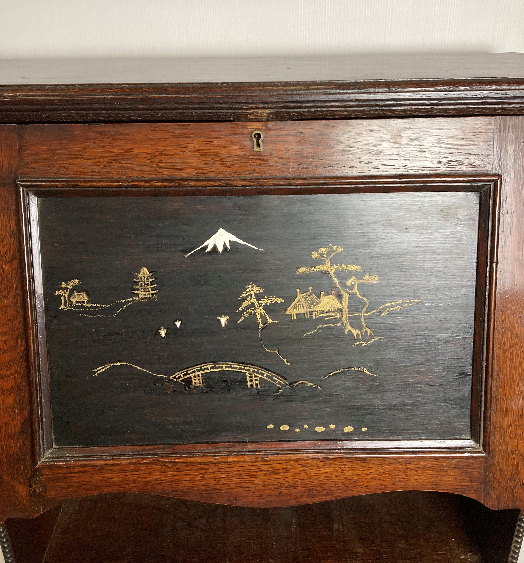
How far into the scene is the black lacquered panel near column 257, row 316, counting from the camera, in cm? around 91.3 centimeters
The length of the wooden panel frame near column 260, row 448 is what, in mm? around 543 millimeters
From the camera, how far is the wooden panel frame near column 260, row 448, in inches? around 36.9 inches
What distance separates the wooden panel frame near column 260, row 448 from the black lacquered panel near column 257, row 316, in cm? around 16.5 centimeters
